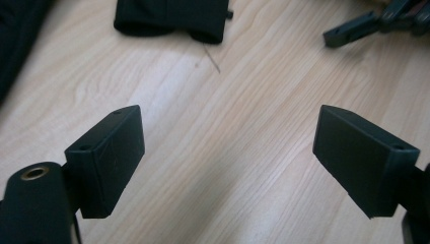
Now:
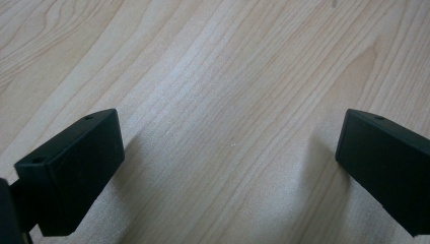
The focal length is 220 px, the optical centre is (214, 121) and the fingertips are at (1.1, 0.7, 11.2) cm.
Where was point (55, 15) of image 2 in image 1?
[82, 92]
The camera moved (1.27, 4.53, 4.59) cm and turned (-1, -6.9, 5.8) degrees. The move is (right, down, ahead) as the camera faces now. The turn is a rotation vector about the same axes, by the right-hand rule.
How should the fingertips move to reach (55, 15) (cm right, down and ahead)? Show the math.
In image 1: (82, 92)
Lens distortion: small
Corrected for the turn = (82, 92) rotated by (1, 6.9, -5.8) degrees = (113, 101)
Parallax in y = 101 − 15 = 86 px
Pixels from centre = 101 − 121 = -20 px
Depth = (focal length × move down − pixels from centre × move ahead) / parallax = (220 × 4.53 − (-20) × 4.59) / 86 = (996.6 − (-91.8)) / 86 = 1088.4 / 86 = 12.7 cm
Right of the camera = (x − centre x) × depth / focal length = (55 − 214) × 12.7 / 220 = -9.2 cm
Down from the camera = (y − centre y) × depth / focal length = (15 − 121) × 12.7 / 220 = -6.1 cm
From the fingertips = (right, down, depth) − fingertips = (-9.2, -6.1, 12.7) − (1.1, 0.7, 11.2) = (-10.3, -6.8, 1.5) cm
Would the fingertips close on that exact spot? no
